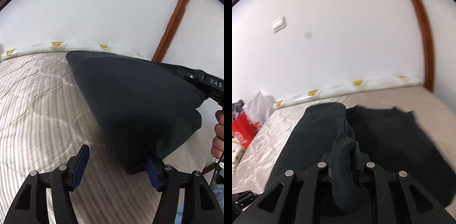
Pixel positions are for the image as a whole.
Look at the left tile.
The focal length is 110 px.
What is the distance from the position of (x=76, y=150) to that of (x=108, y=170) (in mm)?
53

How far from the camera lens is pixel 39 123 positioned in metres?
0.147

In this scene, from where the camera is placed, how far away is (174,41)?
0.580 metres

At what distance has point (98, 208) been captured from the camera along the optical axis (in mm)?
91

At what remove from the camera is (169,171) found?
64 millimetres

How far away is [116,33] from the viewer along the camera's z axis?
495 mm

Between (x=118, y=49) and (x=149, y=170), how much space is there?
2.069 feet

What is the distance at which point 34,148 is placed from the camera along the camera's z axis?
118mm

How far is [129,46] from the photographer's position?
1.946 ft

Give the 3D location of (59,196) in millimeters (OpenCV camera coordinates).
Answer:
(-31, 48, 41)

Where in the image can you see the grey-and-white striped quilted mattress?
(22, 112)

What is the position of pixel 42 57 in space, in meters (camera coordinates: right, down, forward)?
(-0.280, -0.226, 0.324)

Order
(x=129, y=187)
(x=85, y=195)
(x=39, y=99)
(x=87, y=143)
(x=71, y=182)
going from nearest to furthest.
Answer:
(x=71, y=182)
(x=85, y=195)
(x=129, y=187)
(x=87, y=143)
(x=39, y=99)

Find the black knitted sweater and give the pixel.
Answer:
(134, 106)

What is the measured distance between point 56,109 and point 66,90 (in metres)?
0.063

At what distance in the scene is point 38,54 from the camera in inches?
13.39

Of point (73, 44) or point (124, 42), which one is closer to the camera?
point (73, 44)

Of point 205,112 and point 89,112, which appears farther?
point 205,112

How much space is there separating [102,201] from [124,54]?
65.8 centimetres
